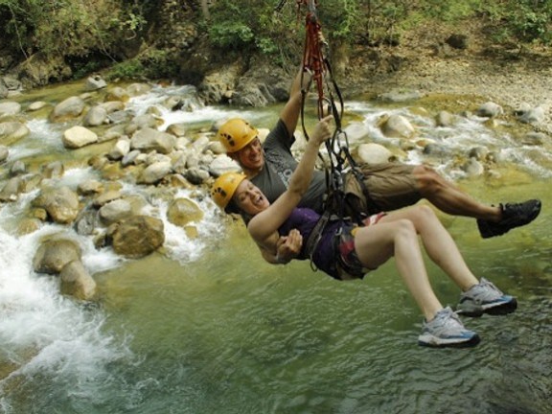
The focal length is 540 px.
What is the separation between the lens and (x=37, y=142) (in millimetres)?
10322

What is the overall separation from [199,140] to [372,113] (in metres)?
3.45

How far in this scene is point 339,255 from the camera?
3314 mm

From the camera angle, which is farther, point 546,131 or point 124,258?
point 546,131

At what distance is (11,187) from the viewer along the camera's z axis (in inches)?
328

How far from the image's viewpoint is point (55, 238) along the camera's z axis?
7405 mm

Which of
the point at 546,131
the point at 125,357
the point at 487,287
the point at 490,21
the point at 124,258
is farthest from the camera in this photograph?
the point at 490,21

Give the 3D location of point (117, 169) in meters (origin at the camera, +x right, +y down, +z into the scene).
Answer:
(-2.62, -0.62, 8.89)

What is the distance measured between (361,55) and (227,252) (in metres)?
7.97

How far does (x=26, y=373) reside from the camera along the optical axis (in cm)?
532

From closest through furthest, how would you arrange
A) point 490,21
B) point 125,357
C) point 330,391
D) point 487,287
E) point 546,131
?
point 487,287 → point 330,391 → point 125,357 → point 546,131 → point 490,21

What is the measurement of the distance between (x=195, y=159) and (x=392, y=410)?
18.0 feet

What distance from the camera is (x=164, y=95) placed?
41.8ft

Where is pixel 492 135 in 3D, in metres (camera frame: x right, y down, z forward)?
(3.69, -1.22, 9.15)

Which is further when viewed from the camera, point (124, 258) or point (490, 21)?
point (490, 21)

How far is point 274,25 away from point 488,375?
394 inches

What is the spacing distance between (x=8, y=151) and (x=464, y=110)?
8435 millimetres

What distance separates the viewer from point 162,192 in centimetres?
811

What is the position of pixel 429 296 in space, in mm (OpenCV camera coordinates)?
(861, 501, 3000)

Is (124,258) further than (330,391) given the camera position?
Yes

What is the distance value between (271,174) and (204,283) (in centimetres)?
275

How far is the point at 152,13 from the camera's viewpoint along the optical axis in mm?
15307

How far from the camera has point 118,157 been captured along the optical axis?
9160mm
